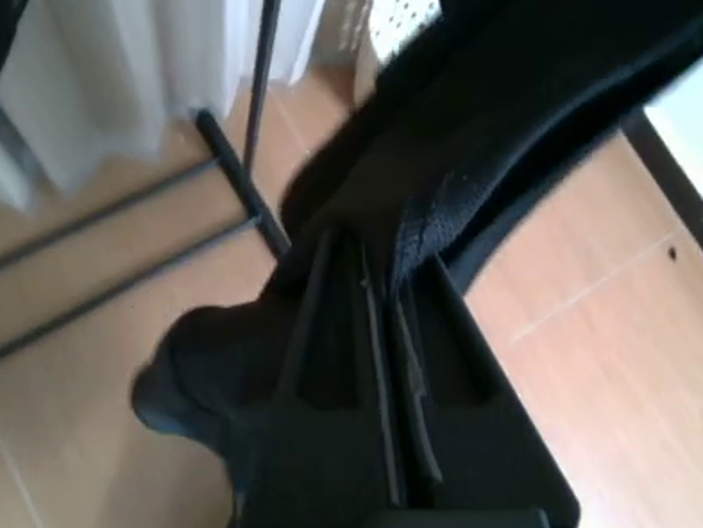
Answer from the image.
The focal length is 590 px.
### Report the depth value at the spot at pixel (229, 138).
The spot at pixel (229, 138) sits about 4.5 feet away.

### Report the depth value at the spot at pixel (526, 357).
The spot at pixel (526, 357) sits about 4.5 feet away.

### Report the depth value at the spot at pixel (276, 76).
The spot at pixel (276, 76) sits about 4.5 feet away.

